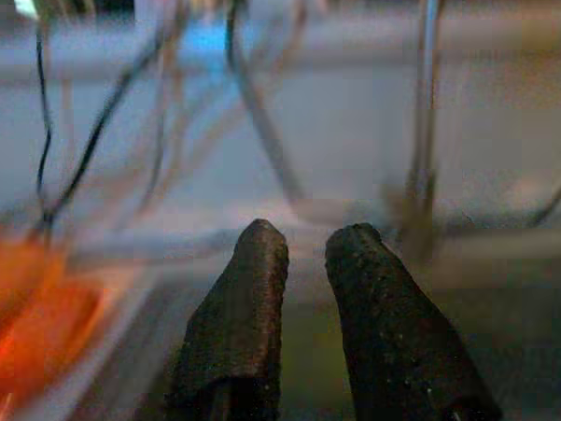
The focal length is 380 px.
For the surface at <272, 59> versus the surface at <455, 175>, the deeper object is the surface at <455, 175>.
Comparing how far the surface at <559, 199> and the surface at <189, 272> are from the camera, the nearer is the surface at <189, 272>.
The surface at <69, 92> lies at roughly 349 mm from the camera.
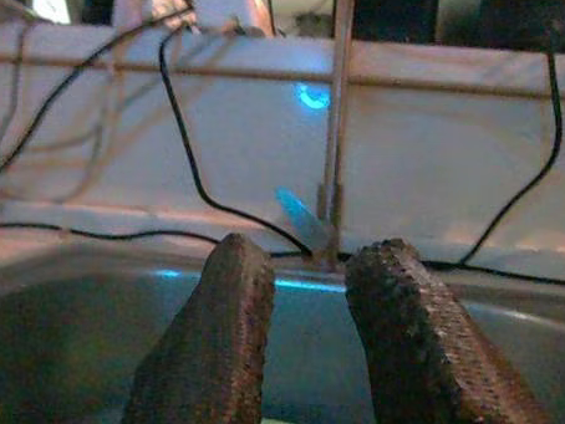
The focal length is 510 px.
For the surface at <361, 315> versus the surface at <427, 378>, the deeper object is the surface at <361, 315>.
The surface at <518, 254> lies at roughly 529 mm from the camera.
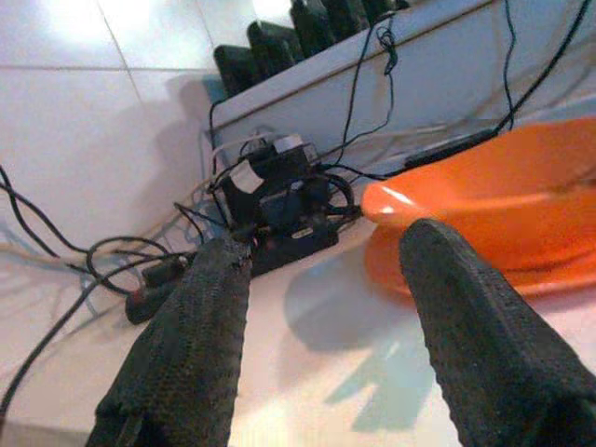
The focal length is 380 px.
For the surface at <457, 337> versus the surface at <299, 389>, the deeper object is the surface at <299, 389>.
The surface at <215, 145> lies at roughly 770 mm from the camera.
